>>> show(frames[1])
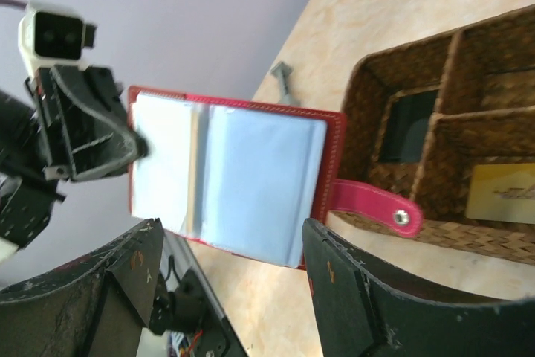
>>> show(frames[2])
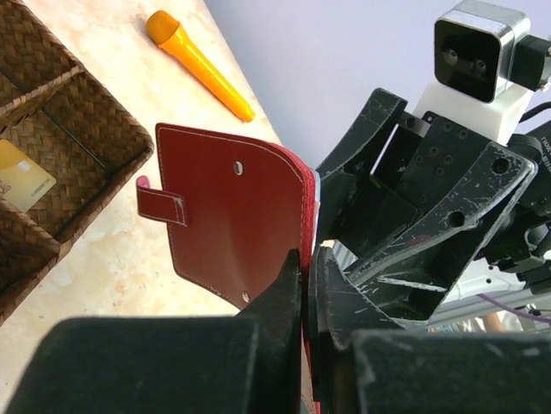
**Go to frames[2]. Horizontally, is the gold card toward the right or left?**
Left

